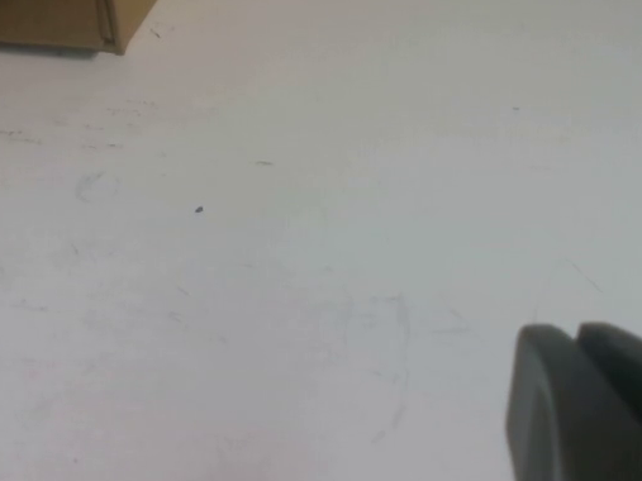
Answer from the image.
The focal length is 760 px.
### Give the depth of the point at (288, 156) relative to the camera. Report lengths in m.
0.285

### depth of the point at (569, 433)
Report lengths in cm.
7.7

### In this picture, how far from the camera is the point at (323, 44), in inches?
13.7

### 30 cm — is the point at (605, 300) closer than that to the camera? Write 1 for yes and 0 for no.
1

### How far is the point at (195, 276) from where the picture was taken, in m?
0.237

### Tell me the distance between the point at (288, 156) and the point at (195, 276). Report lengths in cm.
6.9

